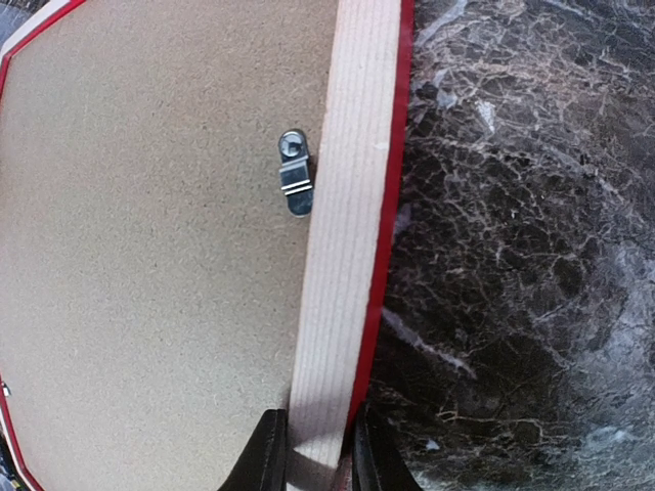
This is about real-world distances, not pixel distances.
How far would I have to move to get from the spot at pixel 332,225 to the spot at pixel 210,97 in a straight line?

6.7 centimetres

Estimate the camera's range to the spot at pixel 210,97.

10.9 centimetres

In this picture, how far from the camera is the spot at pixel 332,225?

8.2 centimetres

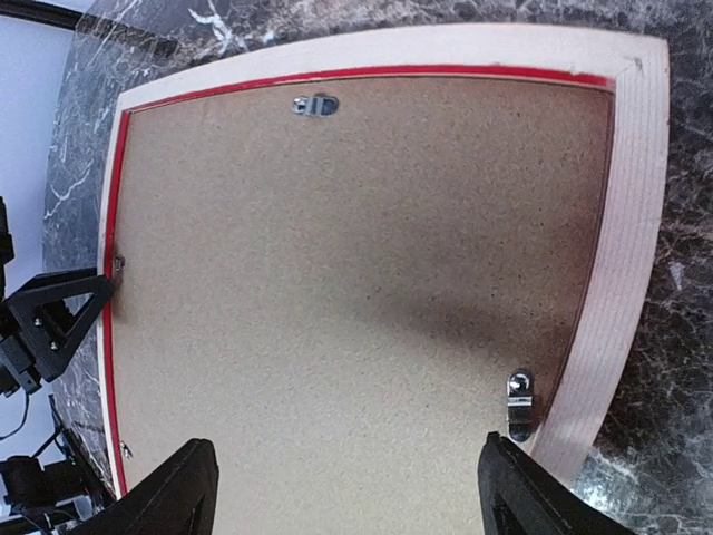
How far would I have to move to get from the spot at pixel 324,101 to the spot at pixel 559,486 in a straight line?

14.6 centimetres

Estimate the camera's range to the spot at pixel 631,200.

7.9 centimetres

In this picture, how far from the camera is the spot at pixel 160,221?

21.4 centimetres

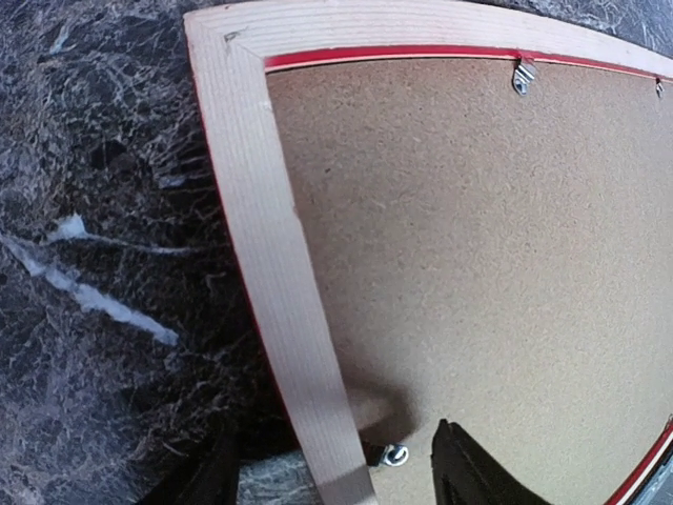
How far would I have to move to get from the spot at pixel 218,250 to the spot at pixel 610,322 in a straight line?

17.4 centimetres

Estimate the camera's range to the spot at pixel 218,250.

9.1 centimetres

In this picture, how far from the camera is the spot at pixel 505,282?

10.9 centimetres

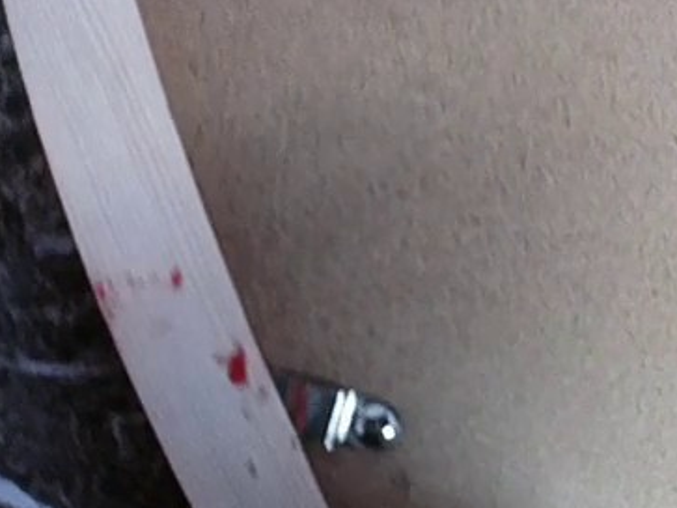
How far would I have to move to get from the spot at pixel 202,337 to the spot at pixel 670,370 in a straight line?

8.1 centimetres

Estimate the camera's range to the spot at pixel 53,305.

8.6 centimetres

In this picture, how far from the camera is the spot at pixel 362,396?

9.0 centimetres

